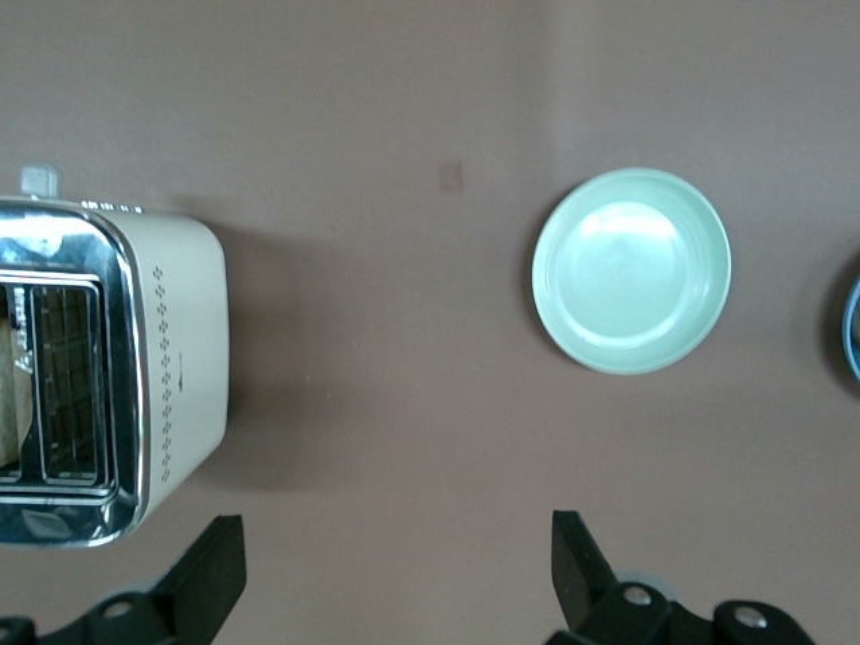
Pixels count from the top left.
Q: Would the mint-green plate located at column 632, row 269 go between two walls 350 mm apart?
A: yes
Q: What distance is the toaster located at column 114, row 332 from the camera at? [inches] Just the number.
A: 13.7
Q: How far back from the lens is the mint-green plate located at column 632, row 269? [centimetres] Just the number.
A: 52.7
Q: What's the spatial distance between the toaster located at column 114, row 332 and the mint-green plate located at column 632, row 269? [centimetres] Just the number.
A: 45.7
